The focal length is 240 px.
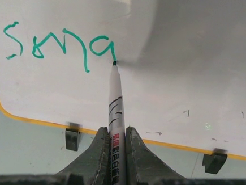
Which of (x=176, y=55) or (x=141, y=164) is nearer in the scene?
(x=141, y=164)

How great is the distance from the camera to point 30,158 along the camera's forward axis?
0.908 feet

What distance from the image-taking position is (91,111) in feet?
0.768

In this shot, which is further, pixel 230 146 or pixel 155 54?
pixel 230 146

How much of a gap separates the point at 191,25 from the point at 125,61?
5.4cm

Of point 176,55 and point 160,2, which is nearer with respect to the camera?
point 160,2

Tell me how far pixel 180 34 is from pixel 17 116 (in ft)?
0.608

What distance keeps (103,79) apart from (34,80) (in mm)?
64

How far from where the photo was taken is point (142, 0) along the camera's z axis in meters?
0.155

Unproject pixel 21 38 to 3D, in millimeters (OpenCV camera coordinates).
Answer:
(-78, -41, 188)

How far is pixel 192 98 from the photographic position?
20.4 cm

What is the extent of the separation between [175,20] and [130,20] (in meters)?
0.030

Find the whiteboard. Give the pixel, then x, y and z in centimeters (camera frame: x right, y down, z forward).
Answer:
(228, 52), at (7.4, -2.8, 17.1)

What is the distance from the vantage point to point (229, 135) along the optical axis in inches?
8.94

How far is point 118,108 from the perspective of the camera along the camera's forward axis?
14.7 cm

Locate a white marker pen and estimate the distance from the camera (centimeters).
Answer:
[114, 104], 15.0 centimeters

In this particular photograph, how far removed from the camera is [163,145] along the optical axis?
25.2 cm

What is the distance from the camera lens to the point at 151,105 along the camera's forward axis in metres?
0.217

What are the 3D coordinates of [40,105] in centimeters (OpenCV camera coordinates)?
(-8.2, 1.3, 23.9)
